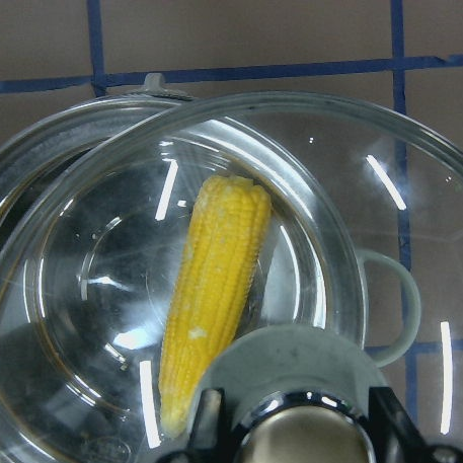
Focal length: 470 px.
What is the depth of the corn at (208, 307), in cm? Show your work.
Real span: about 4.7 cm
Endpoints: (172, 296), (241, 317)
Apparent span = sqrt((241 - 172)^2 + (317 - 296)^2) = 72 px
Depth = focal length * real span / apparent span = 470 * 4.7 / 72 = 30.7 cm
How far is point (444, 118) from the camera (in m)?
0.388
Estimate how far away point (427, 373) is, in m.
0.407
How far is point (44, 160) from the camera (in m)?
0.259
